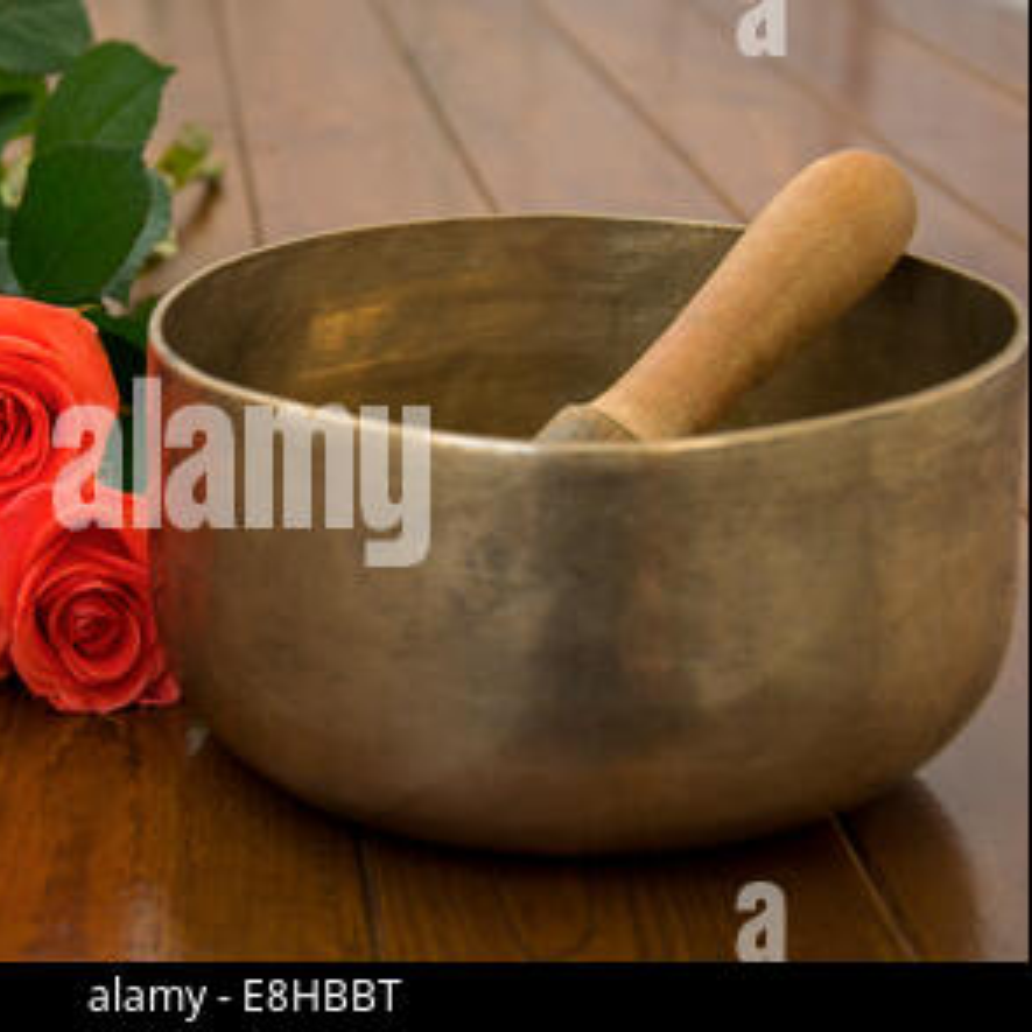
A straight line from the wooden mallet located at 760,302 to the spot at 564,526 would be 4 inches long.
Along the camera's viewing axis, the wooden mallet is 24 inches out.
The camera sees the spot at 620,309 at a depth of 27 inches.
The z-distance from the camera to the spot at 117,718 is 26 inches.
